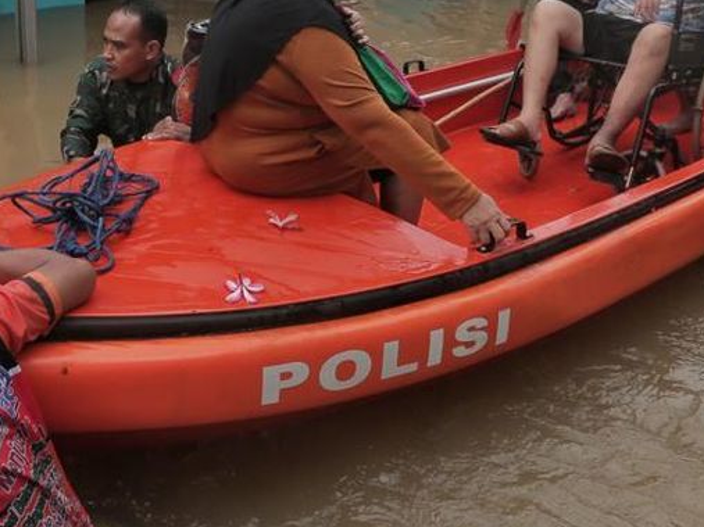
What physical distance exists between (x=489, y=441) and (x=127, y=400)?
3.82 ft

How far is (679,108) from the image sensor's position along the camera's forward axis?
5.02m

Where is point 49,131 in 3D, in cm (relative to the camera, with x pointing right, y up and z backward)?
(-154, 68, -578)

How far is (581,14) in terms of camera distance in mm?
4525

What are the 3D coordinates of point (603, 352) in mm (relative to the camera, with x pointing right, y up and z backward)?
(812, -289, -3710)

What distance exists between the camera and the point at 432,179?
2844 mm

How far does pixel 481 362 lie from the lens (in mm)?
3174

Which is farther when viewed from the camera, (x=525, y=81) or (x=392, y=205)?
(x=525, y=81)

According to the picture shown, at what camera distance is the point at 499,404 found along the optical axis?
3.37 metres

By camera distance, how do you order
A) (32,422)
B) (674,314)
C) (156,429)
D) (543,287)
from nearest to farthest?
(32,422) → (156,429) → (543,287) → (674,314)

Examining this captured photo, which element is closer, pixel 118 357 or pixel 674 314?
pixel 118 357

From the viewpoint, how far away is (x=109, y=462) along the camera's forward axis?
2940 mm

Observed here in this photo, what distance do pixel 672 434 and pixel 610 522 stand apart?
506 mm

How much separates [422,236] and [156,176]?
2.41 feet

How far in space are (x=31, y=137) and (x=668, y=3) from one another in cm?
309

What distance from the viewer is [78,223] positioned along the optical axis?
111 inches

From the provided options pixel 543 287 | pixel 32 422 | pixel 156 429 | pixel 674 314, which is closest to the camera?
pixel 32 422

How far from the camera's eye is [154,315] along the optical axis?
251cm

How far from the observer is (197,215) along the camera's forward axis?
2.92 meters

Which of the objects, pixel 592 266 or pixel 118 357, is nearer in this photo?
pixel 118 357

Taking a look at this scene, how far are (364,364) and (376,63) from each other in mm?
816

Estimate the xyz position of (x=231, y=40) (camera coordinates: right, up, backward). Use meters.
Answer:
(-0.29, 0.54, -2.75)

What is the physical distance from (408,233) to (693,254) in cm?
129
